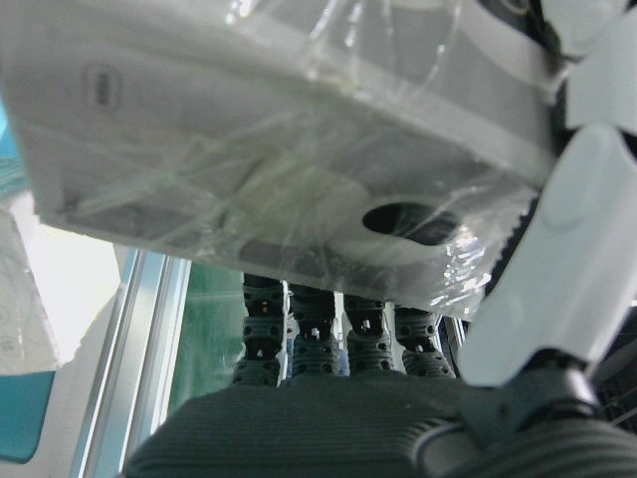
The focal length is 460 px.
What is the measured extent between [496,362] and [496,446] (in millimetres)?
12

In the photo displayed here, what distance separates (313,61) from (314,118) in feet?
0.03

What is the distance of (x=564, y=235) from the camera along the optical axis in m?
0.07

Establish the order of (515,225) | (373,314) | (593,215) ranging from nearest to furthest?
(593,215) < (515,225) < (373,314)

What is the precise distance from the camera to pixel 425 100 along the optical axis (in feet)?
0.26

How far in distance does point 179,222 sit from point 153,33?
4.7cm

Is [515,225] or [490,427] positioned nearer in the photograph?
[490,427]

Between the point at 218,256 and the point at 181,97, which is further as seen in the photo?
the point at 218,256

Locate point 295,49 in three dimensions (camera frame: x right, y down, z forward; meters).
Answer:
(-0.004, -0.031, 0.074)

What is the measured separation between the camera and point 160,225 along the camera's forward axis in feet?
0.36

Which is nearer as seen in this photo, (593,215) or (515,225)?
(593,215)

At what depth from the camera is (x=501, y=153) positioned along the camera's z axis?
8.3cm

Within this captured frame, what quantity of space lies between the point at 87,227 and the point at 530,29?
104 millimetres

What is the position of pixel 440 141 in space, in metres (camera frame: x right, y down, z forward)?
(0.022, -0.018, 0.082)

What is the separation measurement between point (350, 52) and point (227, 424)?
0.07 metres

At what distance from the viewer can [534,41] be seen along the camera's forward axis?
8.5cm

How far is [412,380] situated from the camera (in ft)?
0.32

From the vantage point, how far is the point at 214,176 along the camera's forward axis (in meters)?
0.10

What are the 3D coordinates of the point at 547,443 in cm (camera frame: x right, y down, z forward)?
(3.1, 2.7, 6.2)

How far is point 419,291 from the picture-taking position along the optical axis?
0.13 meters

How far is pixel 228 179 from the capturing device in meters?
0.10

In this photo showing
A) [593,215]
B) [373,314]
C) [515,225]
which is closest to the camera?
[593,215]

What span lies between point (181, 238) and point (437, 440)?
0.244 ft
